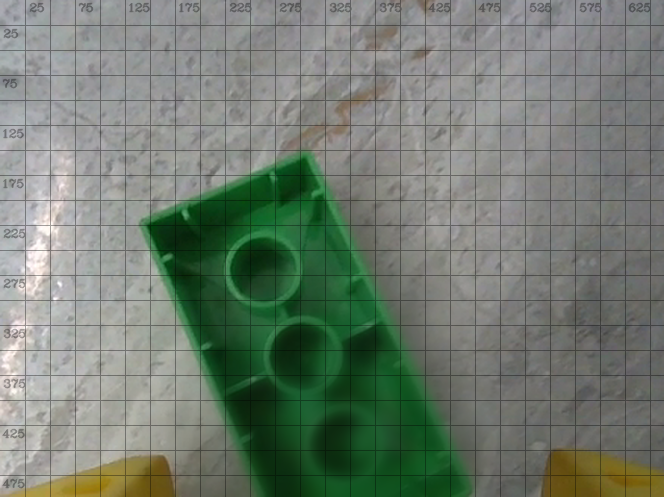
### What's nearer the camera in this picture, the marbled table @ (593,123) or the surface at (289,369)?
surface at (289,369)

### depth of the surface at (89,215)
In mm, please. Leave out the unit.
122

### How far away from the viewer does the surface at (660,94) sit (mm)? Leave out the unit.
134

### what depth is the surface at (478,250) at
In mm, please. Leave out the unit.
125

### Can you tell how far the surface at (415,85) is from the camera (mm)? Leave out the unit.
131

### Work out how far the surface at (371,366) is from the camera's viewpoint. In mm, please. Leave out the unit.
115

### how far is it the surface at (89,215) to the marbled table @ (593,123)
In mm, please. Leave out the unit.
111

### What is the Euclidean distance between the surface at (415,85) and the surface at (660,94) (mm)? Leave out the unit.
58

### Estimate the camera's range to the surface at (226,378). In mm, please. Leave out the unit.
112

